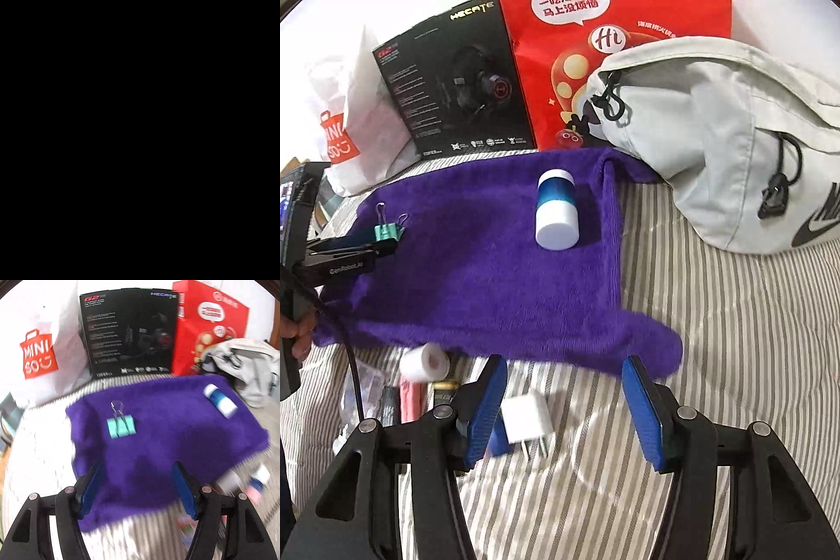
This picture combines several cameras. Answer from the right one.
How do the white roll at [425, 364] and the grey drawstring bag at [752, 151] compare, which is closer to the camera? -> grey drawstring bag
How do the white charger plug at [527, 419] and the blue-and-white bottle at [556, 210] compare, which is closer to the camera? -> white charger plug
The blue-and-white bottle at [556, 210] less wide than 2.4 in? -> Yes.
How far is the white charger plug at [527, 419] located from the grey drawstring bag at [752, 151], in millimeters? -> 227
